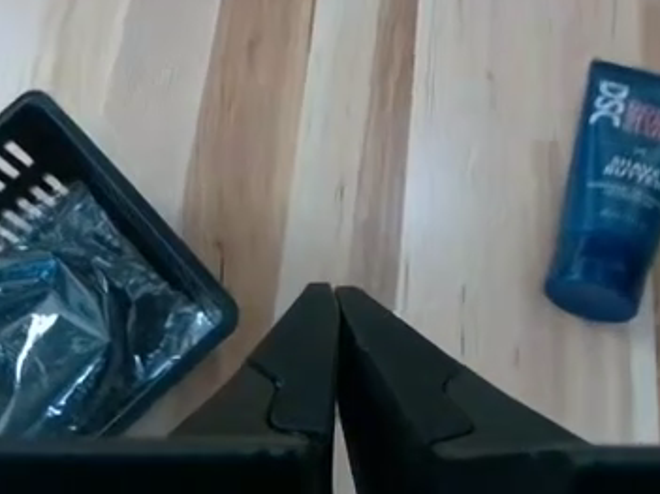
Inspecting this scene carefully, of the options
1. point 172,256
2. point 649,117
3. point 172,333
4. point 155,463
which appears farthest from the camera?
point 649,117

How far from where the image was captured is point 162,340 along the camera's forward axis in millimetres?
211

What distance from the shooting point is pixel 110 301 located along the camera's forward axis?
0.211 meters

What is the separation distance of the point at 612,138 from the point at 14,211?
0.223 m

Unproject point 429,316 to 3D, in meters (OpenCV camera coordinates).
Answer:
(0.036, 0.025, 0.228)

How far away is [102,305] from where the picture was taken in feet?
0.689

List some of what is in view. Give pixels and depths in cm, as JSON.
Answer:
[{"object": "tube", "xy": [628, 186], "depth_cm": 21.4}]

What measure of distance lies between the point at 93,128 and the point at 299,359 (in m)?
0.216

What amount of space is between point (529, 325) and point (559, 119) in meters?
0.083

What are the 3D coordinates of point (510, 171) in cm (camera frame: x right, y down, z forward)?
(6.9, -2.9, 24.1)

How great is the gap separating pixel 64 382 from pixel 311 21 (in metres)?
0.179

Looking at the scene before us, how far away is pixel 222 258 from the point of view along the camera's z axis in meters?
0.238

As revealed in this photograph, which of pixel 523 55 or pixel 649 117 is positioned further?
pixel 523 55

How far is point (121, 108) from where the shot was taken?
0.848 ft

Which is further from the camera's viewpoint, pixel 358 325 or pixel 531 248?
pixel 531 248

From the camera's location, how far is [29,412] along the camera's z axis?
0.208 metres

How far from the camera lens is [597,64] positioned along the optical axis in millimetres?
249

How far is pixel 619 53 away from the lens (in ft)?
0.827
